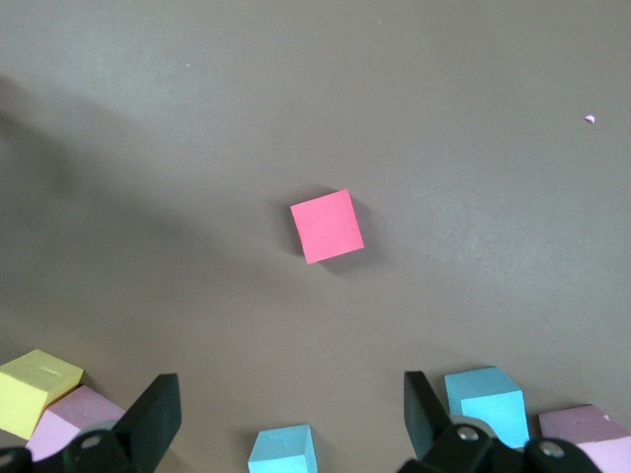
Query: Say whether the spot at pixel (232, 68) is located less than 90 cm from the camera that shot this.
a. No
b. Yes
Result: b
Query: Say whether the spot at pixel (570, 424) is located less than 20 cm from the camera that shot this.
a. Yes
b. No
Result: b
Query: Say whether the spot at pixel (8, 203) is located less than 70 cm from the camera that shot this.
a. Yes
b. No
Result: a
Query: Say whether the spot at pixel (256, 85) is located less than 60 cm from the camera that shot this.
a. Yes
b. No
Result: a
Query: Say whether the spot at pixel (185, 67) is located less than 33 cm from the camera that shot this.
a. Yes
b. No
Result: b
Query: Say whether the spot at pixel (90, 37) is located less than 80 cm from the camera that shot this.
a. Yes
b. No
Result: a
